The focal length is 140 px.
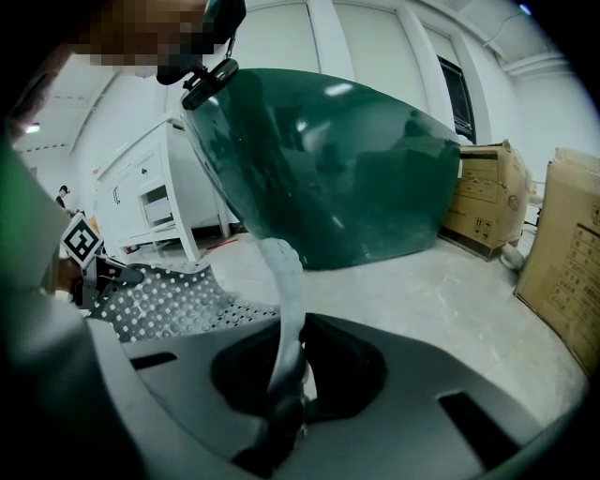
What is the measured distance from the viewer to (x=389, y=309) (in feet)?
1.044

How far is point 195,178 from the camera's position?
0.698m

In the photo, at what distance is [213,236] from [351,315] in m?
1.129

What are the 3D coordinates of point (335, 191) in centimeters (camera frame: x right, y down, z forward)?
(8.4, -12.5, 34.3)

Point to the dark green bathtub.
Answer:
(346, 170)

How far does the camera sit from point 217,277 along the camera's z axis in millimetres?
520

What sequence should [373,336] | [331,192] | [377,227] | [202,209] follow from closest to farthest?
[373,336], [331,192], [377,227], [202,209]

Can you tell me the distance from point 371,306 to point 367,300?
0.022 m

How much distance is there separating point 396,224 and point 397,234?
4.9cm

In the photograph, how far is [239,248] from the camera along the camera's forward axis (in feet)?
2.538

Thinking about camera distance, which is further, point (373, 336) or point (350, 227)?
point (350, 227)

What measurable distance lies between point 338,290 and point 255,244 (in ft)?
1.882

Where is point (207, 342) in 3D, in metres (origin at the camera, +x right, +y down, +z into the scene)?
(-0.050, 0.054, 0.057)

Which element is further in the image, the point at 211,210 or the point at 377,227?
the point at 211,210

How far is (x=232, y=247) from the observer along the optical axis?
2.595 feet

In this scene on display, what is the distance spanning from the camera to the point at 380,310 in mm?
321

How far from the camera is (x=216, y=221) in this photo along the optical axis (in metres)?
0.999

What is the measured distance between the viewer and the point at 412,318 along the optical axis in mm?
278
